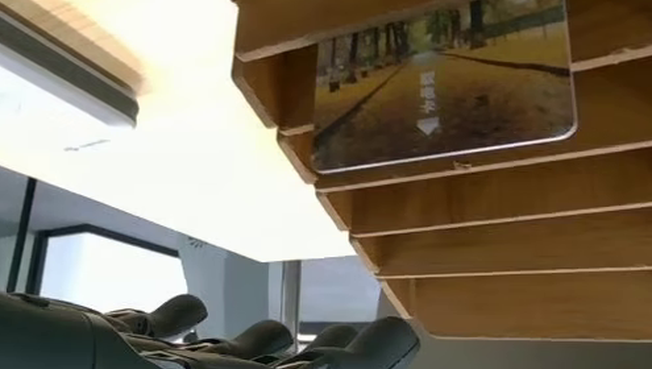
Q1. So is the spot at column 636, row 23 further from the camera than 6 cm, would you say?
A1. Yes.

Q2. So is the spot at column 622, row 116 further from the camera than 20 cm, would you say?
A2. No.

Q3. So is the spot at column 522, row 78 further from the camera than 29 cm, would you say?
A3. No.

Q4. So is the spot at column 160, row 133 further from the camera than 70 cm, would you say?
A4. No.

